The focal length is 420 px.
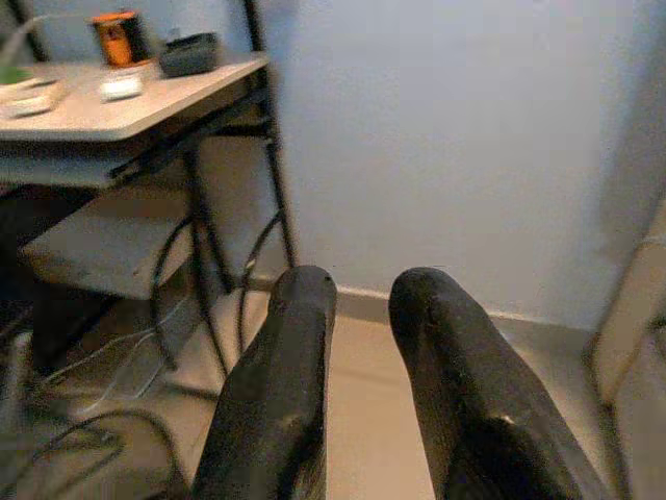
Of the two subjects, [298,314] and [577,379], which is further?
[577,379]

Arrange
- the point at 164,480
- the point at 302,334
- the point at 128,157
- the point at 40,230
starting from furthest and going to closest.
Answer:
the point at 40,230, the point at 164,480, the point at 128,157, the point at 302,334

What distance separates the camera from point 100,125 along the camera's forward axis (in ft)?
1.556

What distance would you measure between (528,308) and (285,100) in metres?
0.679

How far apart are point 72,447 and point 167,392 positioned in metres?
0.203

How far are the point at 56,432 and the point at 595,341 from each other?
1178 millimetres

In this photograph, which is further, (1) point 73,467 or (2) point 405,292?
(1) point 73,467

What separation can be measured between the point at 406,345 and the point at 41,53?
46.08 inches

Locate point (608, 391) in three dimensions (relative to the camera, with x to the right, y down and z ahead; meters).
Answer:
(0.539, 0.289, 0.830)

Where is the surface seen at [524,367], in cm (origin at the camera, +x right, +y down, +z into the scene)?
(3.0, 2.0, 6.7)

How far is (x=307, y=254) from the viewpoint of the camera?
1043mm

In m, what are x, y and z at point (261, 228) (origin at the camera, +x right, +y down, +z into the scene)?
(-0.176, -0.037, 1.047)

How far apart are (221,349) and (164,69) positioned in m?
0.467

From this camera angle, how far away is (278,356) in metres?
0.064

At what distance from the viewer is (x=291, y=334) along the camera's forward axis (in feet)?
0.226

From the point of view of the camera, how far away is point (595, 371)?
891mm

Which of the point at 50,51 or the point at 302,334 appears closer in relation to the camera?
the point at 302,334

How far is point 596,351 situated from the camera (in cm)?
89.1

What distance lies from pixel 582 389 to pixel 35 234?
4.103ft

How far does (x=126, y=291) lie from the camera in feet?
2.935

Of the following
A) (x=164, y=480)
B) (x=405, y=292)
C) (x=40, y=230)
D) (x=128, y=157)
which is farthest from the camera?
(x=40, y=230)

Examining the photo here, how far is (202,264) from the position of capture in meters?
0.688

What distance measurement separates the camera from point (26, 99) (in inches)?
21.49
